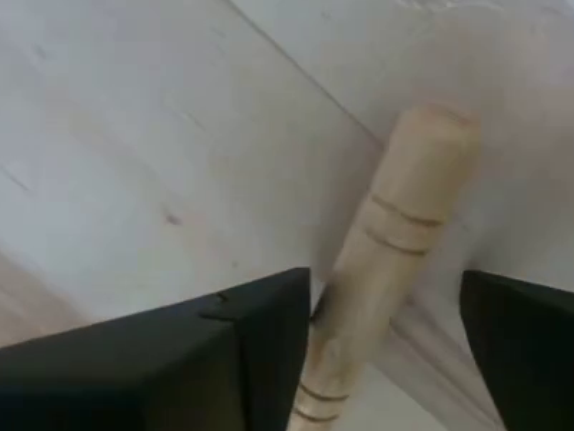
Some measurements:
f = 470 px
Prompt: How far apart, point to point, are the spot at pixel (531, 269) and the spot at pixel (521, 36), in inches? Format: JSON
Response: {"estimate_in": 1.9}

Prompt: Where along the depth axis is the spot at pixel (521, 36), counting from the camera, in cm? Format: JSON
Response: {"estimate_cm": 7.9}

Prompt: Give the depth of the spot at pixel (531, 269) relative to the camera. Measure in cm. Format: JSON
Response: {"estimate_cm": 9.4}

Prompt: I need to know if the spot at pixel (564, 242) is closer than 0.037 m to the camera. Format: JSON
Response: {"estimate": false}

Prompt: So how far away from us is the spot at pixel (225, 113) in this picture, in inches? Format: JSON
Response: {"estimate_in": 3.8}

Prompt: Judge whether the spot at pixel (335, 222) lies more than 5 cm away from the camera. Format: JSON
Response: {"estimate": true}

